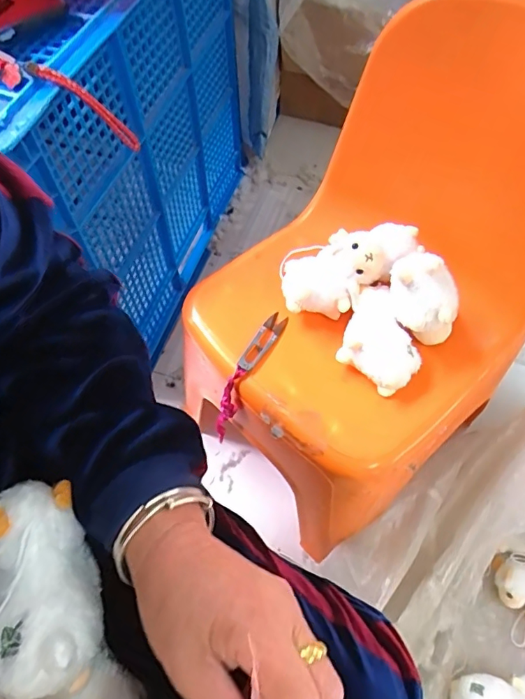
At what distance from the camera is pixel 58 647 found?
264 millimetres

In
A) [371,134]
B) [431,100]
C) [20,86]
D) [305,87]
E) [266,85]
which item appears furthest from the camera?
[305,87]

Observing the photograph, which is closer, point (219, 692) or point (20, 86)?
point (219, 692)

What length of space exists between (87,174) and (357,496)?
1.615ft

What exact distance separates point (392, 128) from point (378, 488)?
476 mm

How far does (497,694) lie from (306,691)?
0.538m

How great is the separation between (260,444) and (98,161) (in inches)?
15.75

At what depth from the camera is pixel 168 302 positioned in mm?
918

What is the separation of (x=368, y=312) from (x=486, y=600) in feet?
1.571

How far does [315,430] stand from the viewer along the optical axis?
1.641 feet

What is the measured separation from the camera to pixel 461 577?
61.9 centimetres

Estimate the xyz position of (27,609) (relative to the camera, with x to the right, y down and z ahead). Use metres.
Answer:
(-0.132, 0.146, 0.275)

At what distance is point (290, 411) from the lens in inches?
20.24

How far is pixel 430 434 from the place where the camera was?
0.523 meters

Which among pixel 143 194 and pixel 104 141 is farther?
pixel 143 194

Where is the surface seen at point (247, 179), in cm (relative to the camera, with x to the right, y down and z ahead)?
(-3.4, -38.9, 109.4)

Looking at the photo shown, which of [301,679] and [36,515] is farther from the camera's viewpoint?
[36,515]

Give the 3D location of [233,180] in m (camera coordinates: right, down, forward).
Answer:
(-0.065, -0.379, 1.070)

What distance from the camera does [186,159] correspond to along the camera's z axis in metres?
0.837

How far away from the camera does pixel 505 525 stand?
600mm

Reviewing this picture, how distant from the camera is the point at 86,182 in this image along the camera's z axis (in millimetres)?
585

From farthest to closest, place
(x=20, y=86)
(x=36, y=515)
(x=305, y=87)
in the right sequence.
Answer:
(x=305, y=87), (x=20, y=86), (x=36, y=515)

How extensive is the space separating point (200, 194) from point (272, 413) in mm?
570
